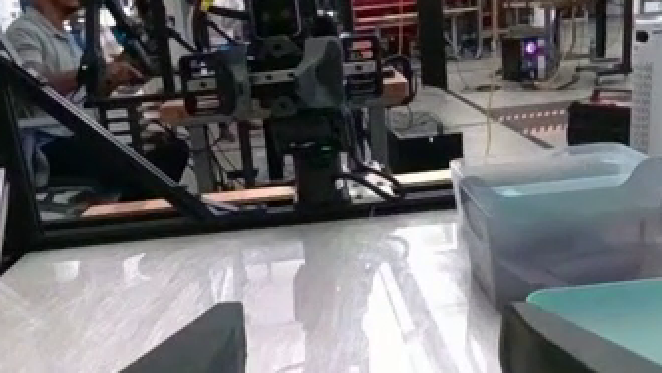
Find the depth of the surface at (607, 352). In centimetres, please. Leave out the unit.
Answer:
8.5
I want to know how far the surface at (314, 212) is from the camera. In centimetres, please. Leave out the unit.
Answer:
73.6
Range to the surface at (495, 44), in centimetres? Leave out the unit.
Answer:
434.1
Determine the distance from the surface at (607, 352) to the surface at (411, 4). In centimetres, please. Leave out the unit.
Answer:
428.1
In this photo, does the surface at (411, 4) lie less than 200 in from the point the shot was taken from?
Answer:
Yes.
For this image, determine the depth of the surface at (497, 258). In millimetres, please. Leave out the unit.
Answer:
515
